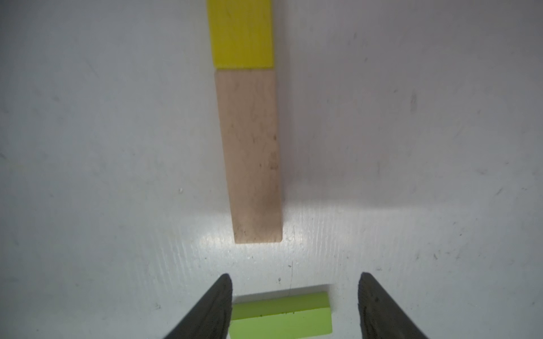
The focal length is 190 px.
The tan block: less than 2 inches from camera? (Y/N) N
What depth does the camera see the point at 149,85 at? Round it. 4 inches
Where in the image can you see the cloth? Not in frame
